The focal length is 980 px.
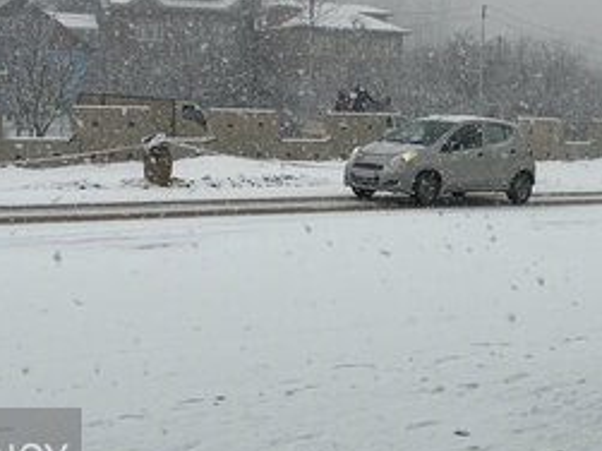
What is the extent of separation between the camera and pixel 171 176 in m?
20.9

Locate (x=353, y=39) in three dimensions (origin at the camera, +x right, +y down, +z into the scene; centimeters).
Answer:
(352, -1242, 6438)

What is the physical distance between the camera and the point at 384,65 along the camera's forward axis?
66.1m

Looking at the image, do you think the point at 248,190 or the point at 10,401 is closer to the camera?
the point at 10,401

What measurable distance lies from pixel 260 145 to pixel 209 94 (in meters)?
25.1

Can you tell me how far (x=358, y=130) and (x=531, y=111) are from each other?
37.6 m

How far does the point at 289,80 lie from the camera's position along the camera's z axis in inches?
2113

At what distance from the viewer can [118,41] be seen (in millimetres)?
64450

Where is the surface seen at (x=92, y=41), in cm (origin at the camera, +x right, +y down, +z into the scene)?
(-1303, -1147, 6013)

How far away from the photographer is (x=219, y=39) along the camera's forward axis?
53.9 meters

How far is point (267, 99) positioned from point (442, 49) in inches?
931

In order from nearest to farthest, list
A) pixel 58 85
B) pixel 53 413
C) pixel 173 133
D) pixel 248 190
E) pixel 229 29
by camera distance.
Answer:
pixel 53 413
pixel 248 190
pixel 173 133
pixel 58 85
pixel 229 29

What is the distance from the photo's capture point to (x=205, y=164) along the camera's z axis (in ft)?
78.6

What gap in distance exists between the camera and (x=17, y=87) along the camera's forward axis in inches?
1563

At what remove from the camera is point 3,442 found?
16.2 feet

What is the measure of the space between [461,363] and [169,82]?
151 ft

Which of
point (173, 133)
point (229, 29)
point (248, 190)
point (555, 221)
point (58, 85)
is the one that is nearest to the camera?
point (555, 221)

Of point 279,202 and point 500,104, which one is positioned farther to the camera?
point 500,104

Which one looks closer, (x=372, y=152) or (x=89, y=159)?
(x=372, y=152)

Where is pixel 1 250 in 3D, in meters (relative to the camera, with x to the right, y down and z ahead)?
(-3.40, 0.27, 11.17)

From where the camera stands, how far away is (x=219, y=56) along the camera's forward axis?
52096mm

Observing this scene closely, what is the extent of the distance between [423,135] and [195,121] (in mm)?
13838

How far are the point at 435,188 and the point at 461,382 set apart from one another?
39.7 feet
